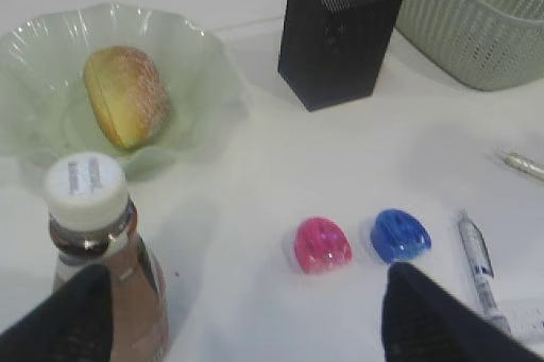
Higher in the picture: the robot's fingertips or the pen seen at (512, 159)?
the pen seen at (512, 159)

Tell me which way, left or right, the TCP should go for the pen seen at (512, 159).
right

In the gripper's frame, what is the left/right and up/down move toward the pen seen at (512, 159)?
23.6 cm right, 9.0 cm down

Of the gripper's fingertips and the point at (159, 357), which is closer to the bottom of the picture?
the point at (159, 357)

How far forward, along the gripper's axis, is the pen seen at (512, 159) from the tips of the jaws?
33.3 cm

